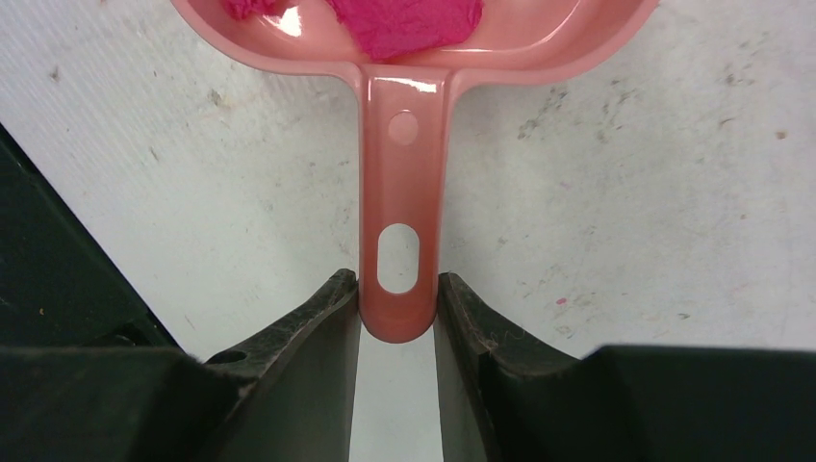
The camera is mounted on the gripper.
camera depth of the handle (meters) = 0.12
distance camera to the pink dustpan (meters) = 0.13
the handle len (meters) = 0.08
